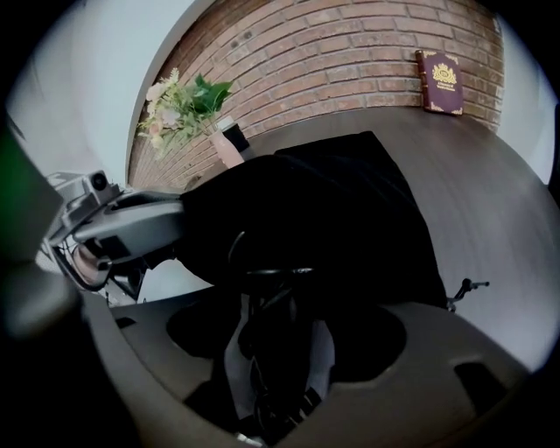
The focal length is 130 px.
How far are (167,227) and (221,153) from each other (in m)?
0.380

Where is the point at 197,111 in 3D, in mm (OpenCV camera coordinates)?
(-224, -286, 255)

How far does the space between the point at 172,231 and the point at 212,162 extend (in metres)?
1.047

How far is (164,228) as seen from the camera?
6.5cm

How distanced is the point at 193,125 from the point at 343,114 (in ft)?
1.662

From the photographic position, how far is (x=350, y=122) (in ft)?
1.061

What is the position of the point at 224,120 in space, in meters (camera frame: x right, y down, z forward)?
(-0.240, -0.415, 0.450)

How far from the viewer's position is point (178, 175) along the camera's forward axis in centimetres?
118.0

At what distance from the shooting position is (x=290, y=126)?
1.687ft

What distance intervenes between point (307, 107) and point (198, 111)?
432mm

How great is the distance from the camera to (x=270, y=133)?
0.554 meters

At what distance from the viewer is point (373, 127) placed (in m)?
0.256

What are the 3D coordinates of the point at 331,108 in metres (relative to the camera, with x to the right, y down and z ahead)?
(0.203, -0.459, 0.429)

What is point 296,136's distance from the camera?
15.41 inches

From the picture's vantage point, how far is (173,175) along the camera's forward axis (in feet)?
3.978

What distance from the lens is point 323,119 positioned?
42.4cm

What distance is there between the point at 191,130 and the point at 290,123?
0.457 meters

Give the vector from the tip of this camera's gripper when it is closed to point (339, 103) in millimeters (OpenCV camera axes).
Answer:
(240, -518, 296)

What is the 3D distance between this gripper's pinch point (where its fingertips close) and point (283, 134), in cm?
51.8

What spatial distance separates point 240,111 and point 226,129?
7.65 inches
